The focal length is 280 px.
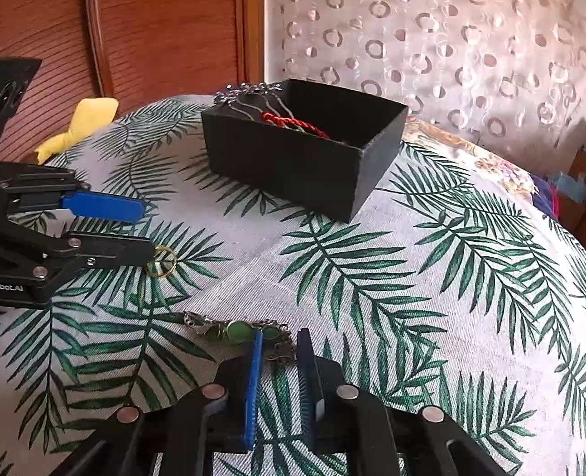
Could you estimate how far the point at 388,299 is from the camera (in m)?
0.142

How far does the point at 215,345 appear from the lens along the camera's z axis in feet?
0.400

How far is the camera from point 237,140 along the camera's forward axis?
0.609 feet

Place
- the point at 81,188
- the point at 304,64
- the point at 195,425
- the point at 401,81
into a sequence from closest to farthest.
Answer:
1. the point at 195,425
2. the point at 81,188
3. the point at 401,81
4. the point at 304,64

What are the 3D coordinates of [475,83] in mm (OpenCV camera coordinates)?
(1198, -1053, 1332)

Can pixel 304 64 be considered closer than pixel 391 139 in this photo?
No

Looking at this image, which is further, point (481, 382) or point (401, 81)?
point (401, 81)

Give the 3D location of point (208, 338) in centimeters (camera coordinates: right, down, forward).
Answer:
(-4.1, 4.8, 12.4)

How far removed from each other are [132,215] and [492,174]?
1.177 m

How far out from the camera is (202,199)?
20.0cm

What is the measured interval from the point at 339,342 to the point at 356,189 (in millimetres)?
87

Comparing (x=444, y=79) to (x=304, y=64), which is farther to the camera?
(x=304, y=64)

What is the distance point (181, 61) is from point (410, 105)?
4.992ft

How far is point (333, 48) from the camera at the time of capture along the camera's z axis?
1.699m

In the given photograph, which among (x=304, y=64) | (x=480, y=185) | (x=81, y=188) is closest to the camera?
(x=81, y=188)

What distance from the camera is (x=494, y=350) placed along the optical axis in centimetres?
11.9

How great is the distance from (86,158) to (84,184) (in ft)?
0.595

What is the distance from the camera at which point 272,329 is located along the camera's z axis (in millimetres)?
123

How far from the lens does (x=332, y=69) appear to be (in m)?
1.820

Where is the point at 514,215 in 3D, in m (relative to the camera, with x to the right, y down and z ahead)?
(0.220, -0.030, 0.212)

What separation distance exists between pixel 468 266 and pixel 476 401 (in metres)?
0.092

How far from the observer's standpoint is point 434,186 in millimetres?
228

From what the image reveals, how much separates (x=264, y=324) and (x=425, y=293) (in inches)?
3.68
